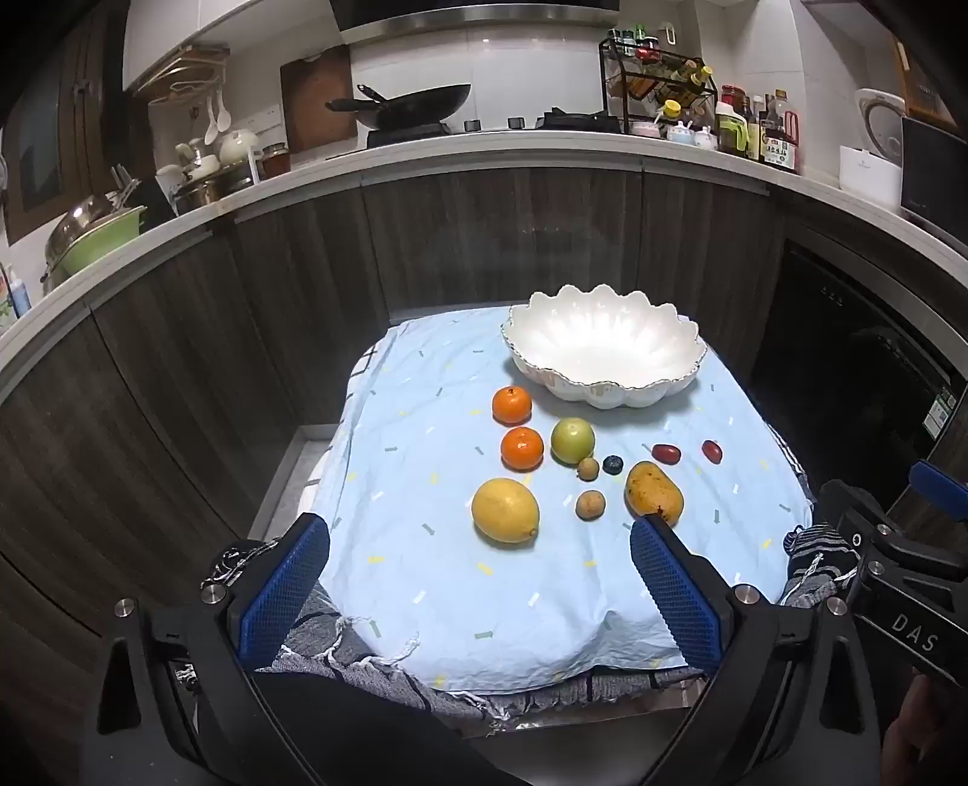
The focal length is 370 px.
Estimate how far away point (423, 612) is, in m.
0.275
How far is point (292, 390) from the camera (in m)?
1.012
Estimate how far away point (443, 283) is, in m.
0.807
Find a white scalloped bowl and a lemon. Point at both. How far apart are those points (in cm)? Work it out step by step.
White scalloped bowl: pixel (599, 347), depth ≈ 56.0 cm
Lemon: pixel (502, 508), depth ≈ 29.9 cm
Difference in the image plane ≈ 24.9 cm
Depth difference = 56.0 - 29.9 = 26.1 cm
Distance = sqrt(difference in the image plane^2 + depth difference^2) = sqrt(24.9^2 + 26.1^2) = 36.1 cm
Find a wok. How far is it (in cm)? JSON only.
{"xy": [431, 104], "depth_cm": 69.9}
